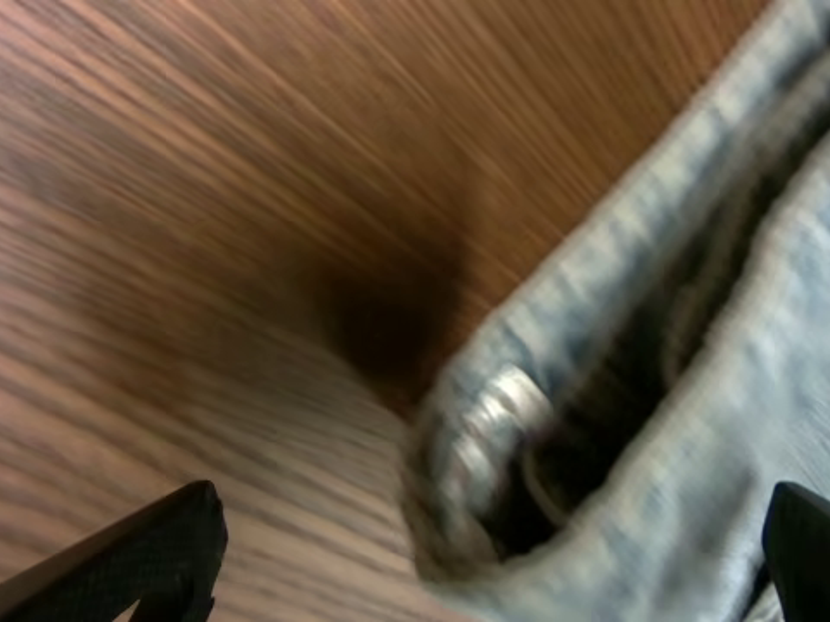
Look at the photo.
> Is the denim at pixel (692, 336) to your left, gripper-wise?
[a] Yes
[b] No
b
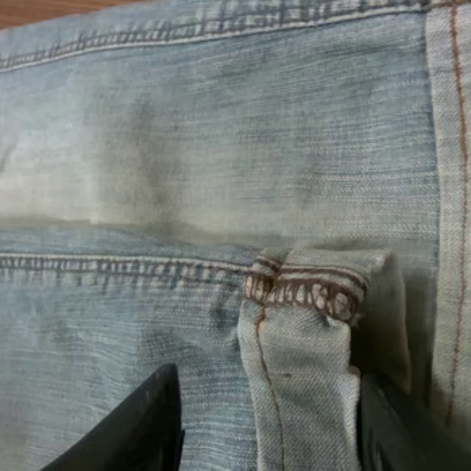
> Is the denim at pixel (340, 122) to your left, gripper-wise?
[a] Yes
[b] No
b
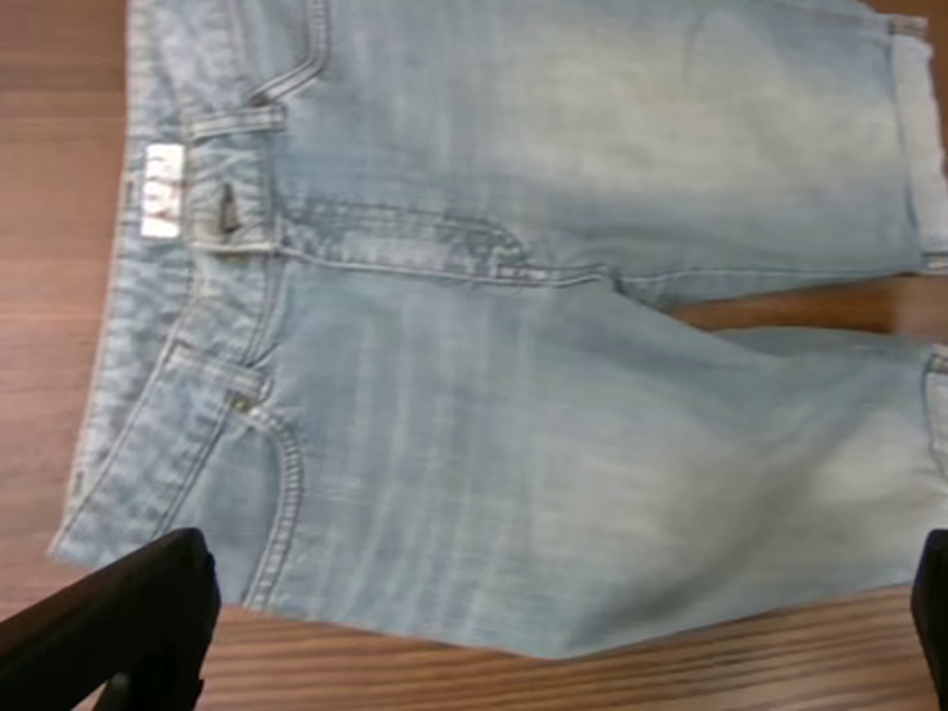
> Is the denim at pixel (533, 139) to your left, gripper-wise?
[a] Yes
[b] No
a
